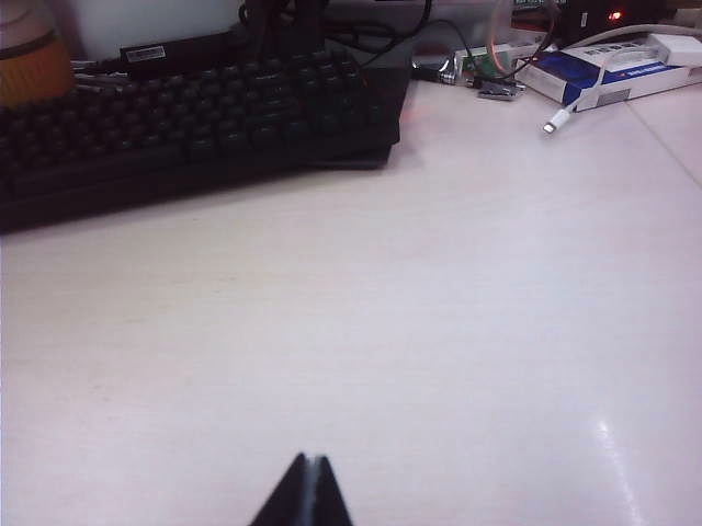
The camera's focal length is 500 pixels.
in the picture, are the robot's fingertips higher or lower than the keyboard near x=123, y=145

lower

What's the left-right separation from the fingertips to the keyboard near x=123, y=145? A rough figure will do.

left: 17 cm

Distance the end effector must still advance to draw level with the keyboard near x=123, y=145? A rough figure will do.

29 cm

